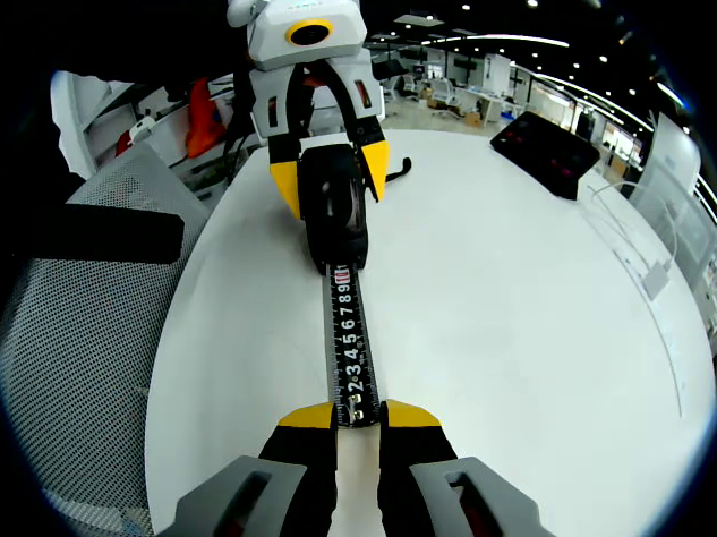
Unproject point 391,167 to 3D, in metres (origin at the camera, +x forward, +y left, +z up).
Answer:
(0.331, -0.048, 0.150)

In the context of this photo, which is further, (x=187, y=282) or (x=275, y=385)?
(x=187, y=282)

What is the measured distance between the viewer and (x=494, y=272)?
18.8 cm

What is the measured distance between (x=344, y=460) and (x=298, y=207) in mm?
178

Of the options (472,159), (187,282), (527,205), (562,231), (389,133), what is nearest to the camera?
(187,282)

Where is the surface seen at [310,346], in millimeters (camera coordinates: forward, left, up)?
(154, 32, -52)

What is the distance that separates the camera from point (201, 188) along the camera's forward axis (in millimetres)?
1193

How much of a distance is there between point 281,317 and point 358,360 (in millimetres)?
71

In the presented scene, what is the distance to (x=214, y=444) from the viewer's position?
0.102 meters

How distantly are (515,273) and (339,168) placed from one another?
0.577 ft

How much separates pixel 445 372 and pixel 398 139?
435mm

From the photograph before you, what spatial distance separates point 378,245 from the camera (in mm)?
216

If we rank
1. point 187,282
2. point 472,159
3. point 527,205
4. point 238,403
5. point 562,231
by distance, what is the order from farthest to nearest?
point 472,159
point 527,205
point 562,231
point 187,282
point 238,403

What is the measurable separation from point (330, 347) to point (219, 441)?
0.337 feet

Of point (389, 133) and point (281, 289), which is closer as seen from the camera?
point (281, 289)

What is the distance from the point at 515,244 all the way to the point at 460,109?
396.1cm

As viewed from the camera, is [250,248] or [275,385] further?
[250,248]

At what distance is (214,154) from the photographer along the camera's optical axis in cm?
90.2

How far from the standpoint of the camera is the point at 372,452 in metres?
0.104

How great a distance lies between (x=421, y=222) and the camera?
236 mm

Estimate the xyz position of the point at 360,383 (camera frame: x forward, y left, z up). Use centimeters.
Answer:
(12.1, -0.1, -6.3)

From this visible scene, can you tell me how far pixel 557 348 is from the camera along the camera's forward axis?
13.3 centimetres

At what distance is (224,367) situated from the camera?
0.465 ft
